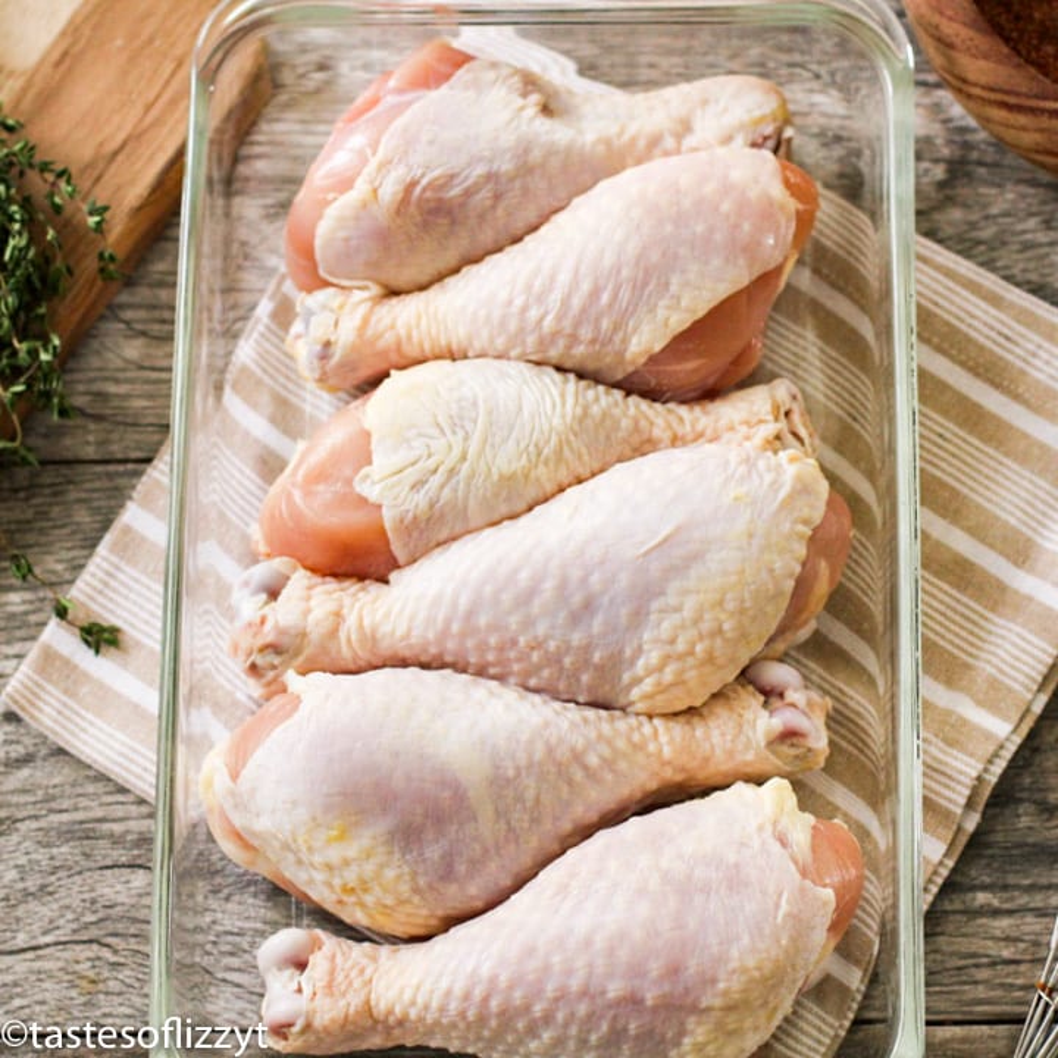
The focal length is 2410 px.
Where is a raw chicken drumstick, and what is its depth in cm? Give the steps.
Position in the image: (470, 781)
Opposite edges: (210, 820), (823, 728)
Size in the image = √((823 - 210)² + (820 - 728)²) = 620 px
Actual size ≈ 14.2 cm
Depth = focal length × actual size / size in the image = 2410 × 14.2 / 620 = 55.2 cm
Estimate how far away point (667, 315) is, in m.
0.570
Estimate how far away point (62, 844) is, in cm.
61.7
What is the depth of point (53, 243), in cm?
62.8
